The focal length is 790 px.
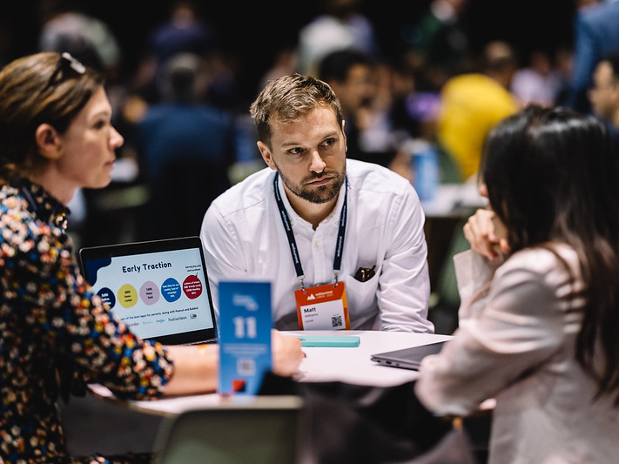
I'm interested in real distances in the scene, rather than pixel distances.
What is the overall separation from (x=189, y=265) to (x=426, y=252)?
0.82 metres

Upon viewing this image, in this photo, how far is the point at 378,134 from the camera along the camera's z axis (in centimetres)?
745

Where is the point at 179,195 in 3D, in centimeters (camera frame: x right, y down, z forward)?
(-87, -25, 533)

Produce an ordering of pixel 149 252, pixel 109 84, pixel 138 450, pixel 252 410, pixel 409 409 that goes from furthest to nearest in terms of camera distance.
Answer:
pixel 109 84
pixel 138 450
pixel 149 252
pixel 409 409
pixel 252 410

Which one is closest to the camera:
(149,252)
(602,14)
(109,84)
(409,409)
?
(409,409)

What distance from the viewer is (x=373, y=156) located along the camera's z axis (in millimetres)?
4579

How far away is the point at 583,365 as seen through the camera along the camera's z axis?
1.49m

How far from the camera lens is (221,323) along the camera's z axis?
1.64 metres

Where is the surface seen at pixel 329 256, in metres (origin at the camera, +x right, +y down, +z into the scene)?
(0.06, 0.08, 2.56)

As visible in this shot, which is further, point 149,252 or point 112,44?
point 112,44

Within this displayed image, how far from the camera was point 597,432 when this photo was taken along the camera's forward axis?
1520 millimetres

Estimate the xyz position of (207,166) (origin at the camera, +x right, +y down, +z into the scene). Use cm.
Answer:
(-68, -43, 527)

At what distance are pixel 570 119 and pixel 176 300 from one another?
3.96 ft

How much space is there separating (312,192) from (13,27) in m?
8.98

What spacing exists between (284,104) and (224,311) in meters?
1.02

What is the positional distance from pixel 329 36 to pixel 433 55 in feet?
5.14

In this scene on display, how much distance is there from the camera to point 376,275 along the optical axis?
8.45 feet

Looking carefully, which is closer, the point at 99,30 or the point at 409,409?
the point at 409,409

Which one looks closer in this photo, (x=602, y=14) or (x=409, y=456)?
(x=409, y=456)

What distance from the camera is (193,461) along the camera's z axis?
58.2 inches

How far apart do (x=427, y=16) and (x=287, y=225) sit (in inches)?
233

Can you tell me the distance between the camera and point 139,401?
180cm

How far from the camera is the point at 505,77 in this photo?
6212 mm
